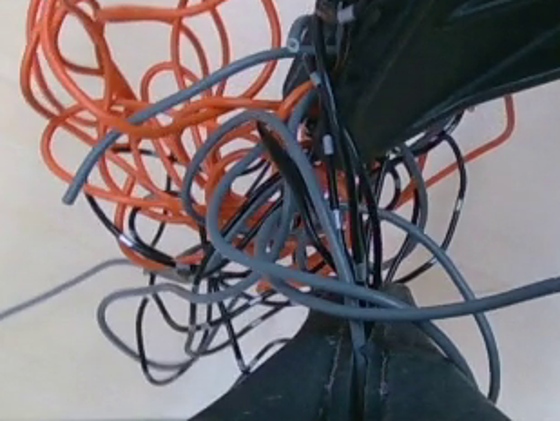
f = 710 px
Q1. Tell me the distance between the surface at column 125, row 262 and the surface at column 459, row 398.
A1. 24.0cm.

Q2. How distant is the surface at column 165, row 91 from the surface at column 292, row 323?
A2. 11.3cm.

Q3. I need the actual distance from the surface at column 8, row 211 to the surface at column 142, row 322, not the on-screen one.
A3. 7.4cm.

